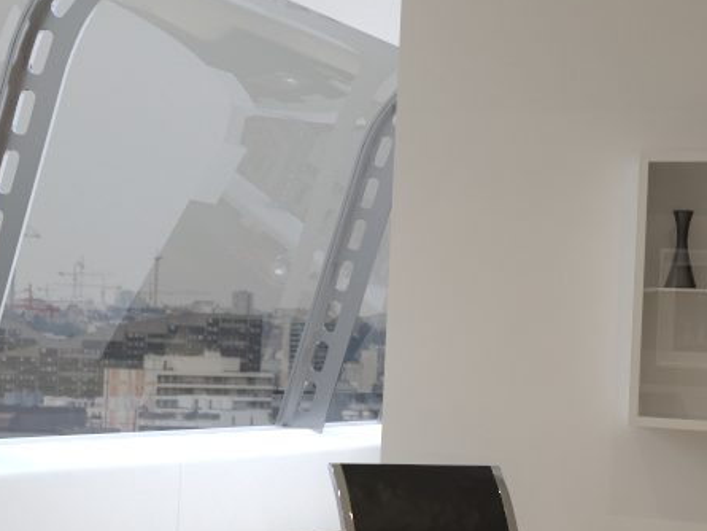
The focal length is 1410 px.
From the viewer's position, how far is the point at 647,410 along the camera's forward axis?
4.80 m

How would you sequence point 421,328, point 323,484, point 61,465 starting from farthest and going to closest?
point 323,484, point 61,465, point 421,328

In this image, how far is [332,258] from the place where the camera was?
9.76 m

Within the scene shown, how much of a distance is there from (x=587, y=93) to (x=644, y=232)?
22.9 inches

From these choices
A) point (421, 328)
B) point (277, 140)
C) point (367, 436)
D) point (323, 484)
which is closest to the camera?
point (421, 328)

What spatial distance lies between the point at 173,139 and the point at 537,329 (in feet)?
11.2

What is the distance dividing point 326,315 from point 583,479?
495 centimetres

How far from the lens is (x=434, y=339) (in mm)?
5180

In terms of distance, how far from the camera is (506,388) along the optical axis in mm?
5097

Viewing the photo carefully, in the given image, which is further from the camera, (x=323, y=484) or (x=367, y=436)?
(x=367, y=436)

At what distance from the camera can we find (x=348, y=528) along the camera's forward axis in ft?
14.6

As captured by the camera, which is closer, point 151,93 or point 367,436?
point 151,93

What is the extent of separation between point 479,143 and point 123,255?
320 centimetres

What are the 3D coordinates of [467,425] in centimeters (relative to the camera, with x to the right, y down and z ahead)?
(41, 58, 513)

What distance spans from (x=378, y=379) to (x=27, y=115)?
15.6 feet

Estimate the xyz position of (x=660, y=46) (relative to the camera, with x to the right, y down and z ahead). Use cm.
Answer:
(106, -76, 503)

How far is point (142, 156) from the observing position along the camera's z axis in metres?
7.72

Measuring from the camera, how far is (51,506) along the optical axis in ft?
23.0

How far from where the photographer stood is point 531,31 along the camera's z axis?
16.9 feet

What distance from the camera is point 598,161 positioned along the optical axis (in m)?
5.06

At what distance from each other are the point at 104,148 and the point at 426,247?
9.15 ft

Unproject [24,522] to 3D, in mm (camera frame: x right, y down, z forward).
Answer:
(-1623, 1268, 6825)
